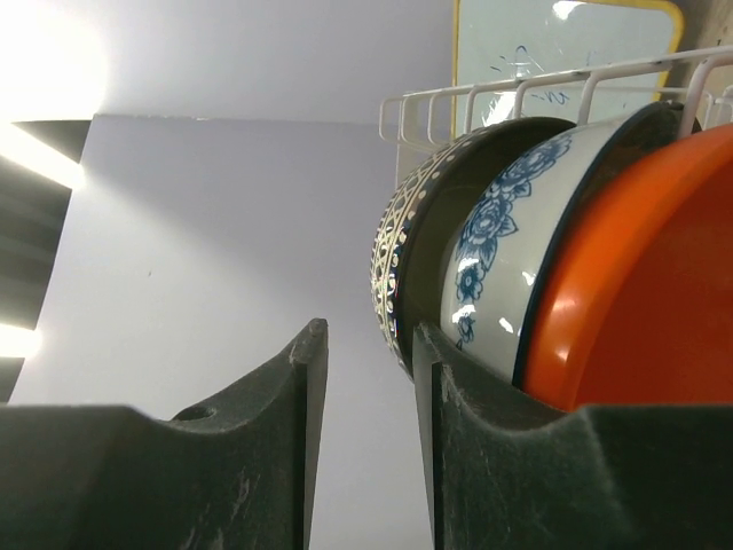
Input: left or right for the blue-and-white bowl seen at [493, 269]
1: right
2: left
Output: 1
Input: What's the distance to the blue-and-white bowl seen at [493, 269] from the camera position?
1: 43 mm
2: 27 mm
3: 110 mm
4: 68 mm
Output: 3
